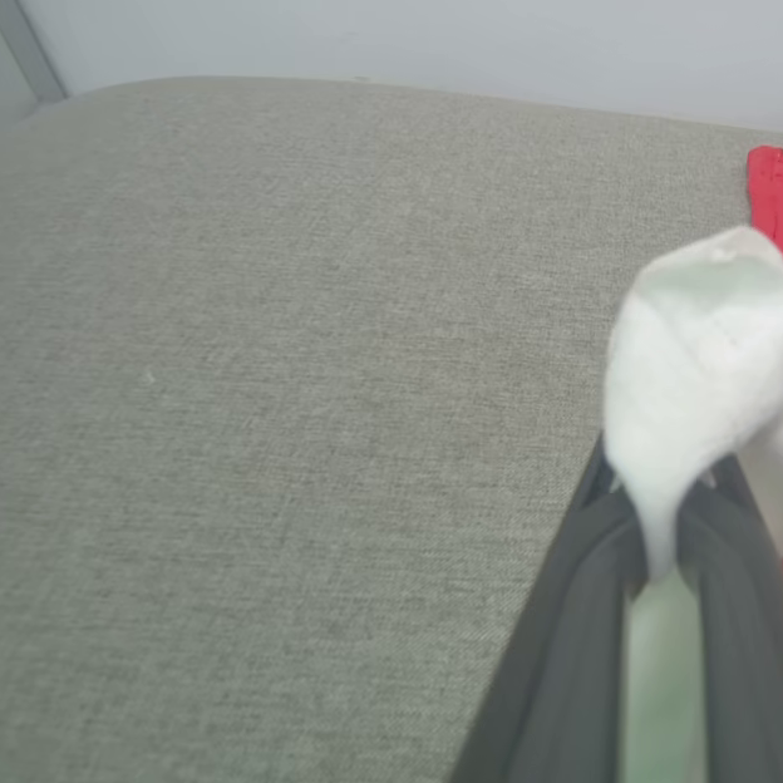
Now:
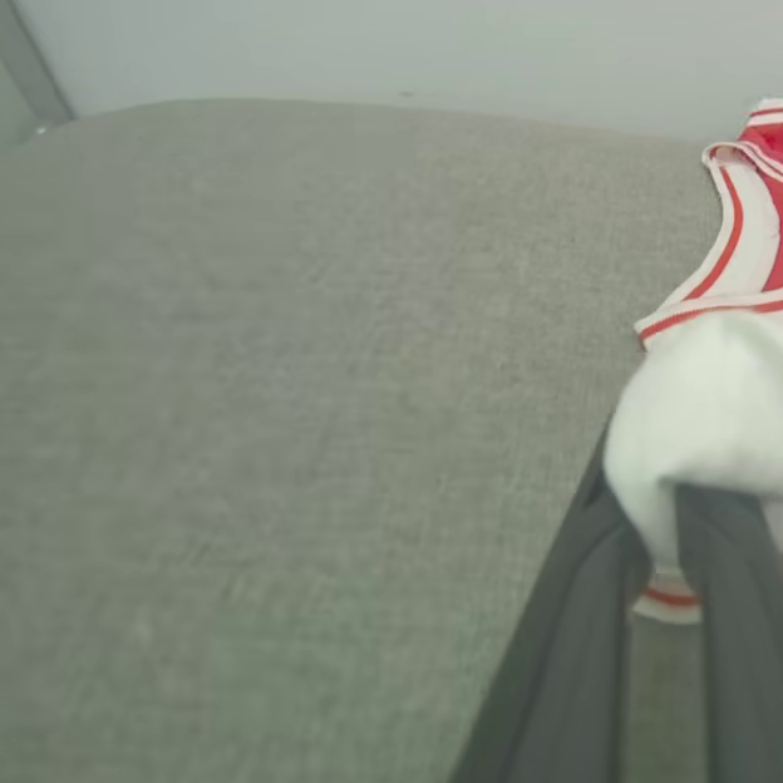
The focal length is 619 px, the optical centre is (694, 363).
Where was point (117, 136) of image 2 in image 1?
[113, 99]
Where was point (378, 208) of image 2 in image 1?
[319, 148]
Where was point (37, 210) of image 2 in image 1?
[55, 150]
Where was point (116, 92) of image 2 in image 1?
[100, 76]
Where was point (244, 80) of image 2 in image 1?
[214, 65]
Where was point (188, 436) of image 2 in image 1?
[177, 282]
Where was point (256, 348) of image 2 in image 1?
[225, 233]
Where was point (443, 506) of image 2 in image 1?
[350, 320]
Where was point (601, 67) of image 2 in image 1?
[526, 51]
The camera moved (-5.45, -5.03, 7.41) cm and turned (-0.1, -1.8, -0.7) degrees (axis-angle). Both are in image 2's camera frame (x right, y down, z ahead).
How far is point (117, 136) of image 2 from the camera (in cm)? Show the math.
In image 1: (113, 99)
Lens distortion: too large to triangulate
Depth by eye: about 25.7 cm
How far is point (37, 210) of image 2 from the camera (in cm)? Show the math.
In image 1: (55, 150)
Lens distortion: too large to triangulate
Depth by eye: about 21.3 cm
